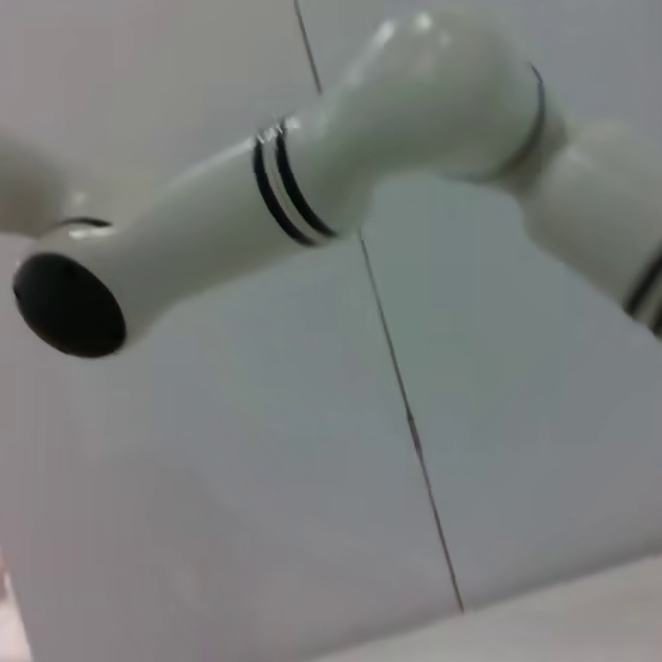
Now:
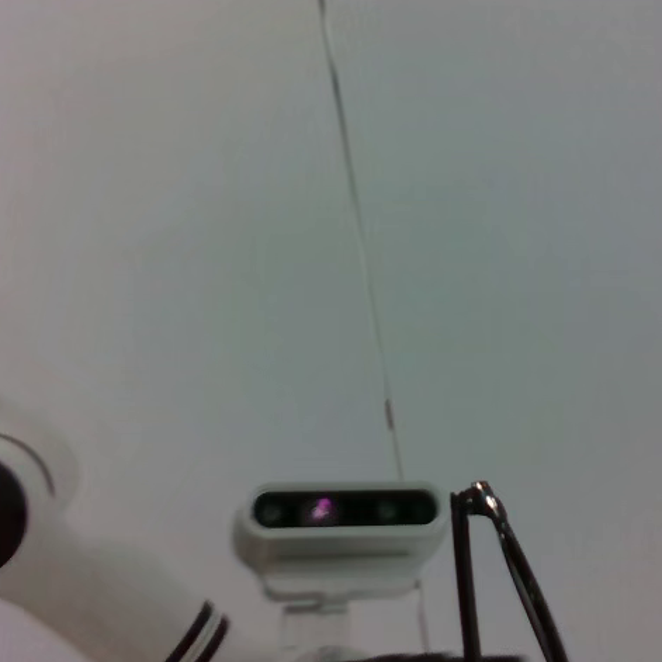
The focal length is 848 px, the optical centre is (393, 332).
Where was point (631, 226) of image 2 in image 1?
[582, 102]
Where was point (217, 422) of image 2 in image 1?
[208, 325]
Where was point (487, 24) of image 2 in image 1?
out of view
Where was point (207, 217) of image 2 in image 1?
[175, 127]
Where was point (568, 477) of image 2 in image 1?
[544, 343]
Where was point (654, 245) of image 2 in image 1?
[604, 118]
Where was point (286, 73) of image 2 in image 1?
out of view
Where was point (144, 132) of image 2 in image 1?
[102, 48]
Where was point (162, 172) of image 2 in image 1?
[125, 86]
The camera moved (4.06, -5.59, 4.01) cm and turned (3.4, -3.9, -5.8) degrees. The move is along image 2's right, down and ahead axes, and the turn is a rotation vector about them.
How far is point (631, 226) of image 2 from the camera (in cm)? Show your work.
Match in image 1: (582, 102)
Lens distortion: small
With the camera's turn undone = (582, 102) rotated by (-3.4, 3.9, 5.8) degrees = (661, 175)
Parallax in y = 175 - 226 = -51 px
Pixels from centre = 175 - 332 = -157 px
Depth = (focal length * move down - pixels from centre * move ahead) / parallax = (848 * (-5.59) - (-157) * 4.01) / (-51) = (-4740.32 - (-629.57)) / (-51) = -4110.75 / (-51) = 80.6 cm
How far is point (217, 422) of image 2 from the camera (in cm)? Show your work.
Match in image 1: (208, 325)
Lens distortion: small
With the camera's turn undone = (208, 325) rotated by (-3.4, 3.9, 5.8) degrees = (267, 360)
Parallax in y = 360 - 422 = -62 px
Pixels from centre = 360 - 332 = 28 px
Depth = (focal length * move down - pixels from centre * move ahead) / parallax = (848 * (-5.59) - 28 * 4.01) / (-62) = (-4740.32 - 112.28) / (-62) = -4852.6 / (-62) = 78.3 cm
